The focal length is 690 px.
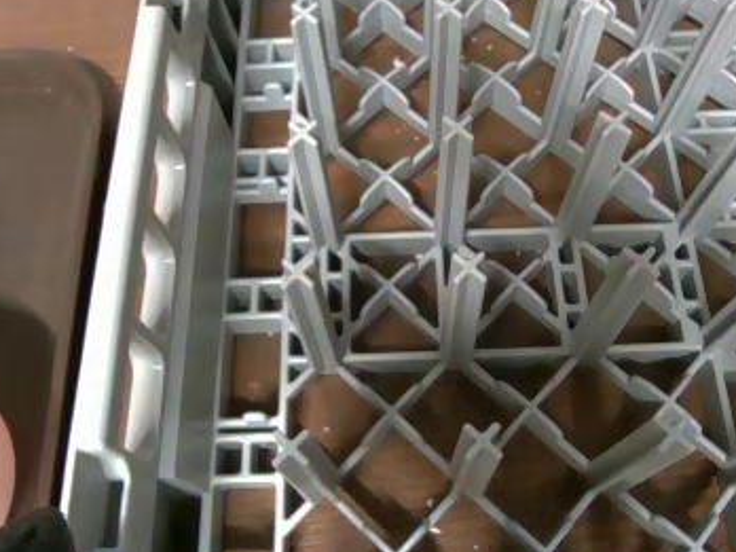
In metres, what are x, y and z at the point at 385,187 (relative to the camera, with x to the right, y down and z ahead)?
(0.009, -0.040, 0.313)

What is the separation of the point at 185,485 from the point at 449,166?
14.3cm

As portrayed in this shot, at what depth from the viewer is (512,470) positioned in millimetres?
267

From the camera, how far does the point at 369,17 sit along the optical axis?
1.154ft

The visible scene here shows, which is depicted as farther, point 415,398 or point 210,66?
point 210,66

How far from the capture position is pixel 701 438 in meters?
0.26

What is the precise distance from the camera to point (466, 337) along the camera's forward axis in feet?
0.83

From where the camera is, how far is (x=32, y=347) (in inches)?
11.97

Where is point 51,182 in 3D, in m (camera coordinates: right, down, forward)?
(-0.152, -0.044, 0.341)

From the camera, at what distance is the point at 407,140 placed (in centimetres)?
33.3

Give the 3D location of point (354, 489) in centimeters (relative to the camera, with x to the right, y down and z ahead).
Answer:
(-0.5, 8.5, 26.9)

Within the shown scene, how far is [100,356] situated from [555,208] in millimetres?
207

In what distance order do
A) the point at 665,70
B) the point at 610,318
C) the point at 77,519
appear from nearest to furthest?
the point at 77,519
the point at 610,318
the point at 665,70

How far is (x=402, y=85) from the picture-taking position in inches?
13.44

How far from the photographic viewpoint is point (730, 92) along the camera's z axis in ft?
1.06

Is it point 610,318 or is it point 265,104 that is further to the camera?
point 265,104

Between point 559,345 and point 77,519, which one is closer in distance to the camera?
point 77,519

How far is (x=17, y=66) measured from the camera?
0.36m

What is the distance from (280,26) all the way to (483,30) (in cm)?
10.6

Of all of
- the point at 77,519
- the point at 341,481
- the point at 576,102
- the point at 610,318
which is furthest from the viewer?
the point at 576,102

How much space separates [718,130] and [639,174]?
53mm

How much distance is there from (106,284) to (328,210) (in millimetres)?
99

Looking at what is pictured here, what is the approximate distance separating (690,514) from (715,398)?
4.7 centimetres
